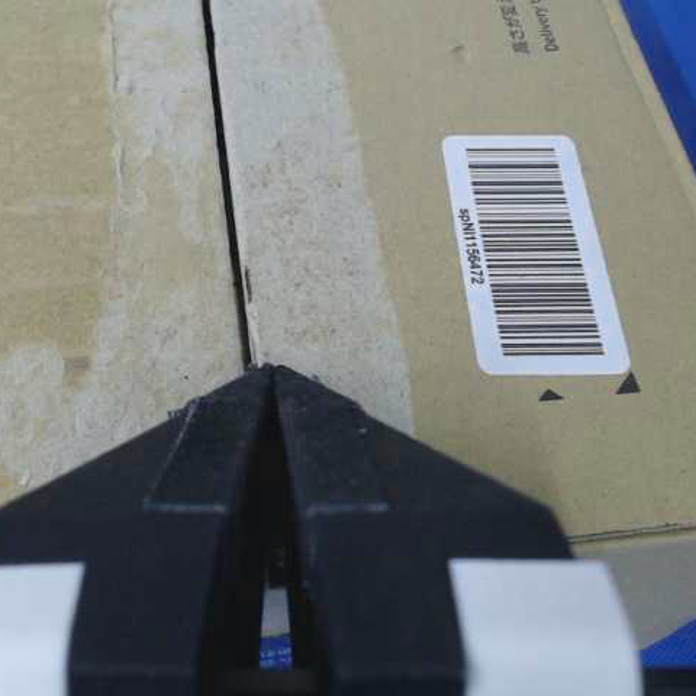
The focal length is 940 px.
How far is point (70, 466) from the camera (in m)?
0.171
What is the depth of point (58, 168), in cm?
20.4
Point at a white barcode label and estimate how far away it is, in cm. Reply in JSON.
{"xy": [537, 251], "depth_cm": 19.2}
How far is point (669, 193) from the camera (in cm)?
20.2
